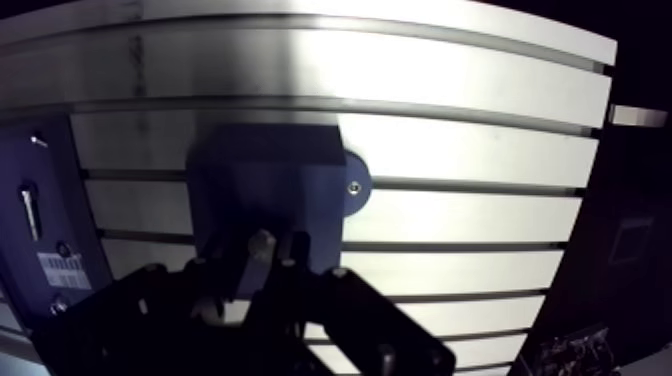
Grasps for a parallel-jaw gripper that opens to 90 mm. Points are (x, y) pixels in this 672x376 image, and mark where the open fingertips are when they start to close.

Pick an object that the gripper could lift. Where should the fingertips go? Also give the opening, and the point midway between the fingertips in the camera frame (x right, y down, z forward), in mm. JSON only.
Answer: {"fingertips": [[19, 208], [47, 214]], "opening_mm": 32, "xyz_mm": [-238, 10, 237]}

